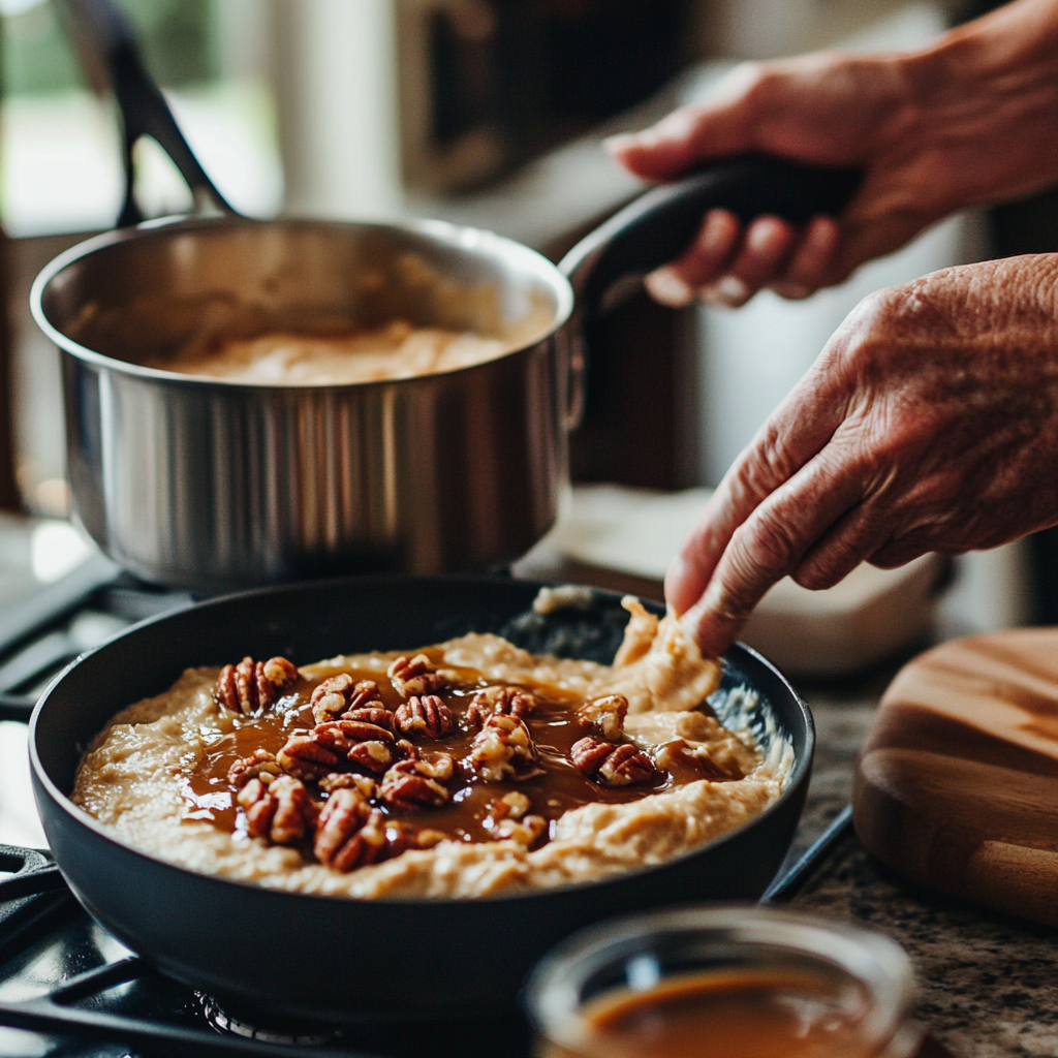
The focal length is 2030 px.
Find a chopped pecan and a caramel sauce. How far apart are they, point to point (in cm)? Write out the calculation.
Chopped pecan: at (354, 833), depth ~ 64.2 cm
Caramel sauce: at (464, 789), depth ~ 67.9 cm
Difference across the image ~ 3.4 cm
Depth difference = 67.9 - 64.2 = 3.7 cm
Distance = sqrt(difference across the image**2 + depth difference**2) = sqrt(3.4**2 + 3.7**2) = 5.0 cm
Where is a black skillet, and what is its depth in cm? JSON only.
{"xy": [363, 931], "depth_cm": 56.7}
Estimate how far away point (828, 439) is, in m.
0.718
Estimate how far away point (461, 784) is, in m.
0.683
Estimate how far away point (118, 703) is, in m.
0.745
